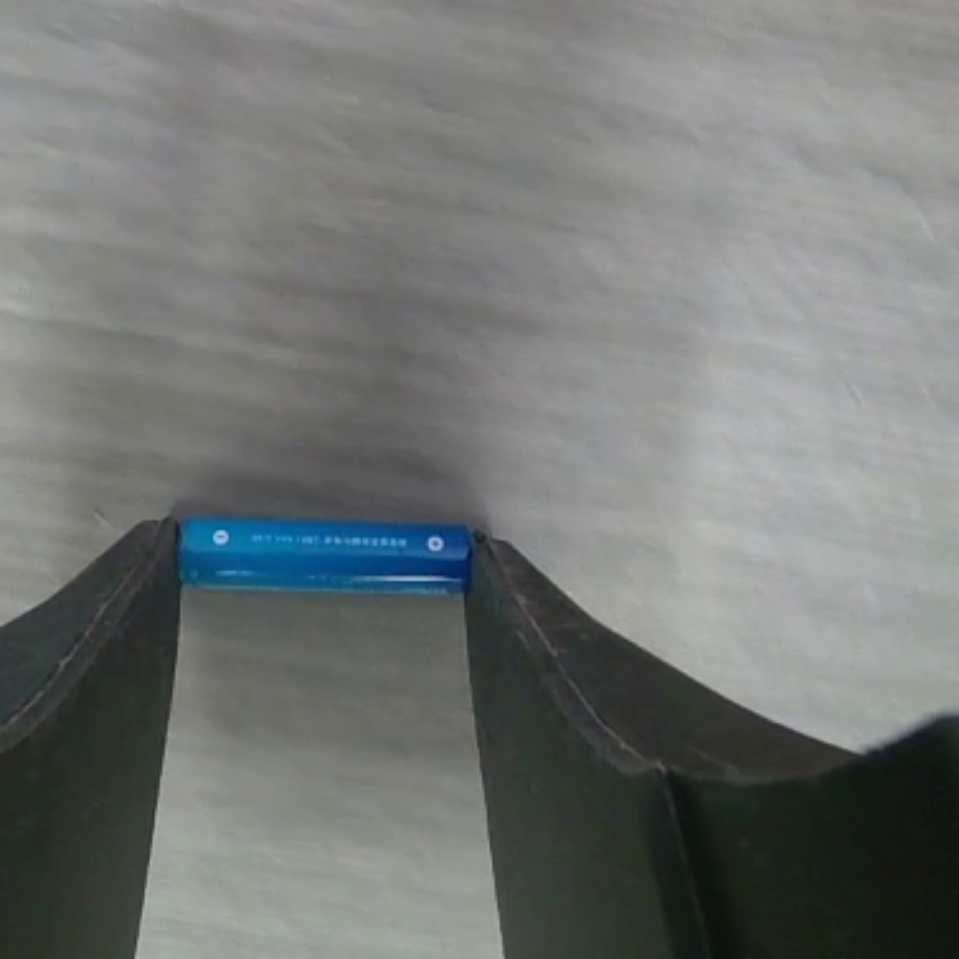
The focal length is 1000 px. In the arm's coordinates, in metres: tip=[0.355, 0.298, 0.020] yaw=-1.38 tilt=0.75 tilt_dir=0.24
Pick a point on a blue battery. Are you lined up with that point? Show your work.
Blue battery: at (249, 554)
Where the gripper would land, going straight down: (322, 557)
Offset right in the picture ≈ -0.010 m
Offset up in the picture ≈ 0.002 m
Picture right, in the arm's axes = (cos(yaw), sin(yaw)) = (cos(-1.38), sin(-1.38)) = (0.190, -0.982)
Picture up, in the arm's axes = (-sin(yaw), cos(yaw)) = (0.982, 0.190)
Move = offset right * picture right + offset up * picture up = -0.010 * (0.190, -0.982) + 0.002 * (0.982, 0.190) = (0.000, 0.010) m
Goal = tip + move = (0.355, 0.298) + (0.000, 0.010) = (0.355, 0.308) m
Distance to move = sqrt(0.000^2 + 0.010^2) = 0.010 m
Lined up (within 0.02 m)? 0.010 < 0.02, so yes
